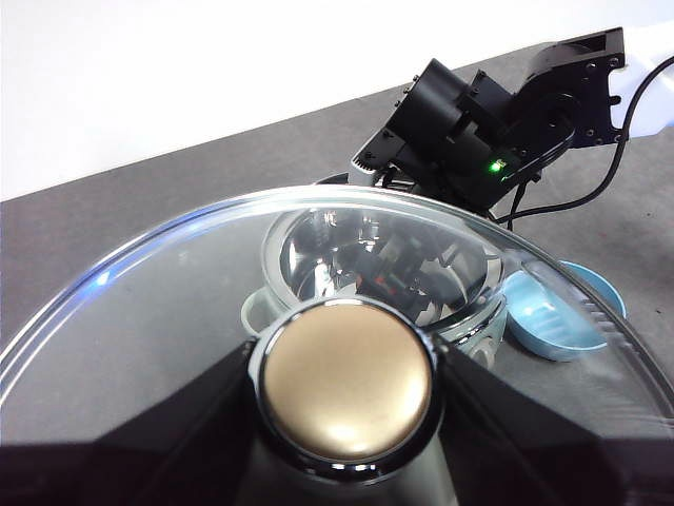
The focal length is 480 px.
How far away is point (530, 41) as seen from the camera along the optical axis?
1.096 metres

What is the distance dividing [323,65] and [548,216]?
487 millimetres

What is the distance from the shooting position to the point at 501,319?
435 millimetres

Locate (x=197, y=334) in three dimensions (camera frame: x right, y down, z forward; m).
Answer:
(-0.064, 0.035, 0.208)

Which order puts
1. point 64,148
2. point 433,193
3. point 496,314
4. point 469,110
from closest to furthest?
point 469,110, point 433,193, point 496,314, point 64,148

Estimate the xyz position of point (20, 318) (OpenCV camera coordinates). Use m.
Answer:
(-0.399, 0.080, 0.590)

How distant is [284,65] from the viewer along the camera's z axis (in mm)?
852

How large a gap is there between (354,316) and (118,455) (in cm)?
5.9

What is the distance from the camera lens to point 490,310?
389 mm

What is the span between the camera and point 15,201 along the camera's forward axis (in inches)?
29.91

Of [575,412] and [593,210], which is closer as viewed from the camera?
[575,412]

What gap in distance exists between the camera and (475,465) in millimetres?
94

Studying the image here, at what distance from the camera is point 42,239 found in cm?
69.2

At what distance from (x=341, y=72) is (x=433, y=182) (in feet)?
2.030

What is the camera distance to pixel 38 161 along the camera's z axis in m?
0.750

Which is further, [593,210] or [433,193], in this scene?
[593,210]

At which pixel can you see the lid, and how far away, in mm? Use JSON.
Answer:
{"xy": [159, 317], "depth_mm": 193}
